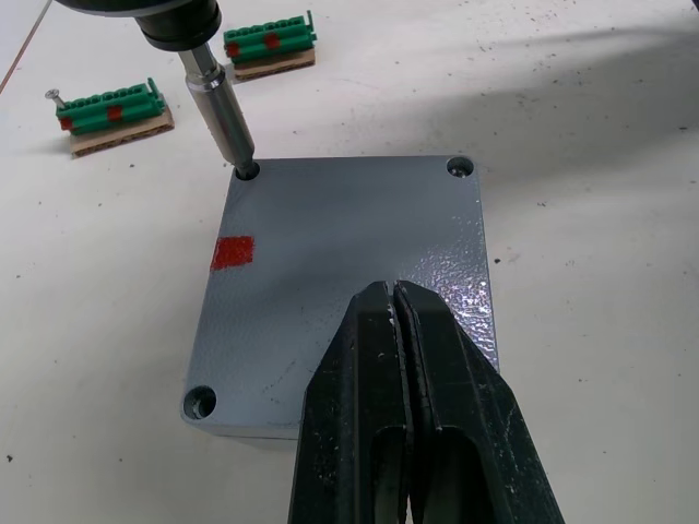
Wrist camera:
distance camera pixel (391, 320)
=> 3.2 inches.
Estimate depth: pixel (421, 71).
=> 8.8 inches.
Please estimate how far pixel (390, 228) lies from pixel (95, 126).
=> 7.0 inches.
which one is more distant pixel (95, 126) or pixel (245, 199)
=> Pixel (95, 126).
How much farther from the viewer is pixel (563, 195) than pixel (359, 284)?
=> 2.9 inches.
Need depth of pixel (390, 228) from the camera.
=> 4.5 inches.
